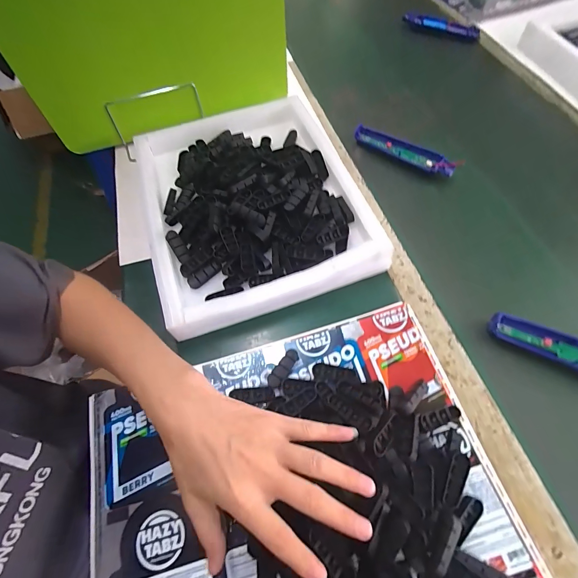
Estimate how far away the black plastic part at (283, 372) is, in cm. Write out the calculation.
Edges: (297, 352), (270, 386)
Actual size: about 5.0 cm
Size in pixels = sqrt((297 - 270)^2 + (386 - 352)^2) = 43 px
Focal length: about 330 px
Distance = focal length * actual size / size in pixels = 330 * 5.0 / 43 = 38.4 cm
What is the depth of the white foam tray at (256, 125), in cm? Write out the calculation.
Edges: (158, 297), (385, 231)
Actual size: about 33.8 cm
Size in pixels = sqrt((385 - 158)^2 + (297 - 231)^2) = 236 px
Distance = focal length * actual size / size in pixels = 330 * 33.8 / 236 = 47.3 cm
